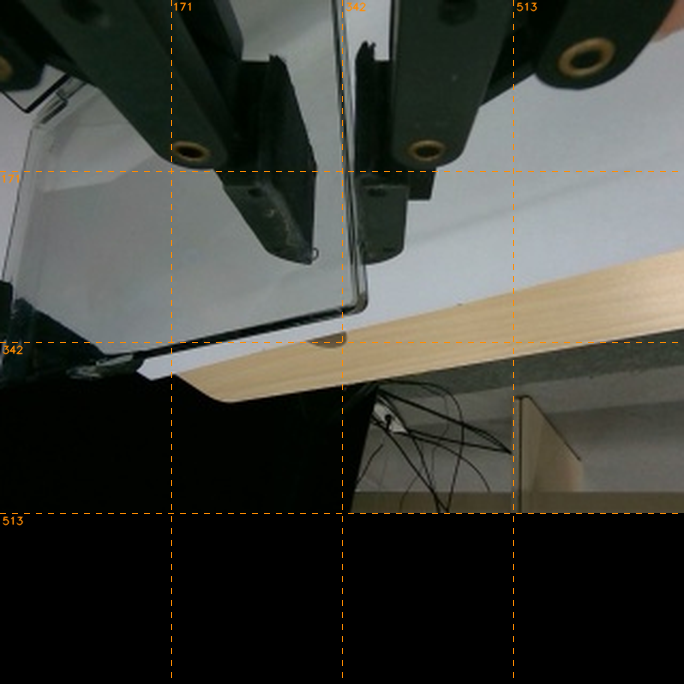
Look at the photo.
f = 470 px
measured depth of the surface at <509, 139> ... 0.221 m
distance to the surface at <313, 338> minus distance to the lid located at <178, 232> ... 0.229 m
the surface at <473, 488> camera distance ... 1.827 m
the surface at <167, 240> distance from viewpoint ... 0.175 m
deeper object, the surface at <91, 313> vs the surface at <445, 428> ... the surface at <445, 428>
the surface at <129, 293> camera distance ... 0.177 m
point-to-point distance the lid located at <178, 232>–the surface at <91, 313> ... 0.050 m
